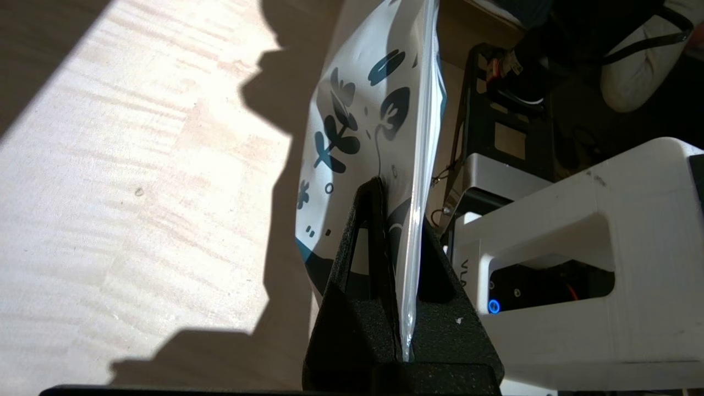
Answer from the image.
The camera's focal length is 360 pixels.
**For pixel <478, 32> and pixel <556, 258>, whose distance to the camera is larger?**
pixel <478, 32>

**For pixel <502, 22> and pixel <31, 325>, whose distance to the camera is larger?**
pixel <502, 22>

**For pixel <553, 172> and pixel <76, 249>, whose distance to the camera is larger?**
pixel <553, 172>

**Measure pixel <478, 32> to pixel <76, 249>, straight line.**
148.6 cm

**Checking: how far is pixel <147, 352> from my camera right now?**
18.6 cm

